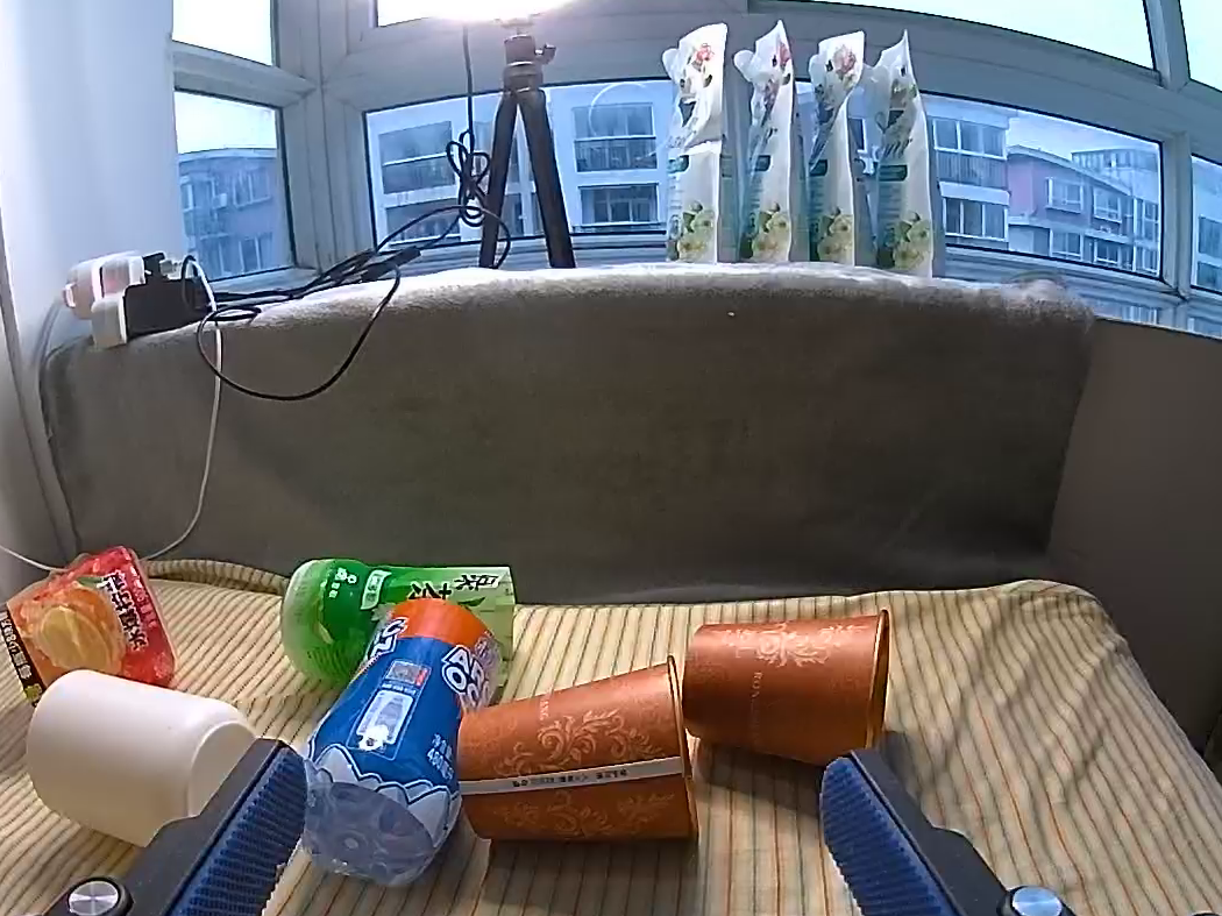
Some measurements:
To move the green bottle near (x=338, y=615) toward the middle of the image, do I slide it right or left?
Right.
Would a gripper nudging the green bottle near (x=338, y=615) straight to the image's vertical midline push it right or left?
Right.
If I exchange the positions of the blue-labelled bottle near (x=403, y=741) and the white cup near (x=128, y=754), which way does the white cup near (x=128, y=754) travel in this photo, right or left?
Right.
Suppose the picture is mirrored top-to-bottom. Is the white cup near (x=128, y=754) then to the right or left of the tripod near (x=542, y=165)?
Left.
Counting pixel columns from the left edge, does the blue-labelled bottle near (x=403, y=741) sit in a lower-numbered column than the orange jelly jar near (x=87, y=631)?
No.
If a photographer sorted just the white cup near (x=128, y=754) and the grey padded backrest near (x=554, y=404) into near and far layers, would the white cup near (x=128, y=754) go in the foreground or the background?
The foreground.
